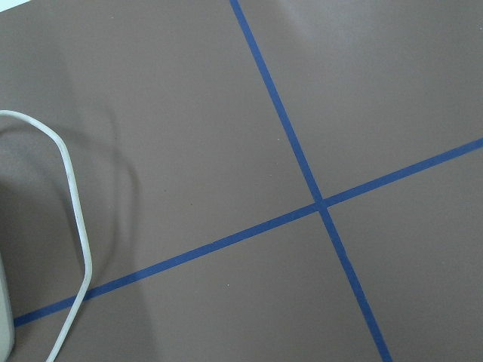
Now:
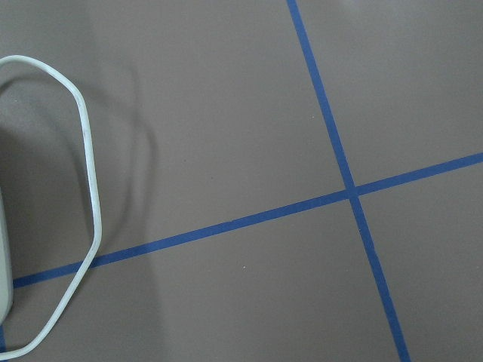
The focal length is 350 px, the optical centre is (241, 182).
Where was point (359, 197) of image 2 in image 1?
[328, 208]
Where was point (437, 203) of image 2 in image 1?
[399, 207]
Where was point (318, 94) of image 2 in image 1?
[280, 118]
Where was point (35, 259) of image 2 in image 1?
[33, 297]
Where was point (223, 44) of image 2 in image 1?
[190, 81]
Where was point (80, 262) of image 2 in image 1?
[74, 295]
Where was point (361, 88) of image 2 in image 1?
[320, 109]
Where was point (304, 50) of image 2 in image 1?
[264, 80]
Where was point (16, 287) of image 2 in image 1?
[17, 326]
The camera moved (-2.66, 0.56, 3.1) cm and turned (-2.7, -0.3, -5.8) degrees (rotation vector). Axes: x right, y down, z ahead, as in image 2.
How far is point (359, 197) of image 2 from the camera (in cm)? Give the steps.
Same point in image 1: (328, 208)
Lens distortion: small
Without the rotation = (328, 208) rotated by (2.7, 0.3, 5.8) degrees = (327, 200)
Shift in x = 327 - 359 = -32 px
Pixels from centre = 327 - 241 = 86 px
Depth = (focal length * move right - pixels from centre * move ahead) / shift = (350 * (-2.66) - 86 * 3.1) / (-32) = (-931 - 266.6) / (-32) = -1197.6 / (-32) = 37.4 cm
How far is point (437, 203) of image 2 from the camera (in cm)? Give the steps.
Same point in image 1: (399, 207)
Lens distortion: small
Without the rotation = (399, 207) rotated by (2.7, 0.3, 5.8) degrees = (398, 206)
Shift in x = 398 - 437 = -39 px
Pixels from centre = 398 - 241 = 157 px
Depth = (focal length * move right - pixels from centre * move ahead) / shift = (350 * (-2.66) - 157 * 3.1) / (-39) = (-931 - 486.7) / (-39) = -1417.7 / (-39) = 36.4 cm
